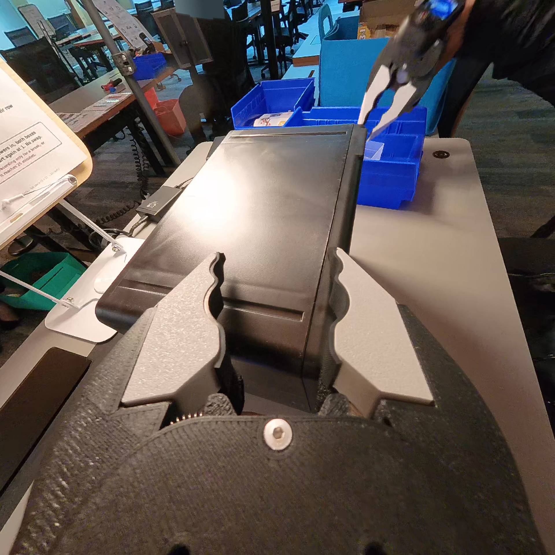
Operator: The surface at [2, 19] to the surface at [425, 346], how far, in cm? Digits only.
Robot: 825.4
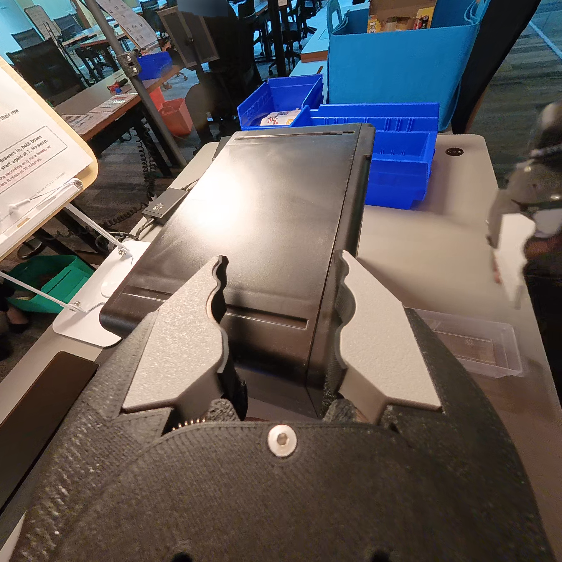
Operator: The surface at [197, 401] to the surface at [314, 529], how far, in cm? Digits only.
Robot: 4.0
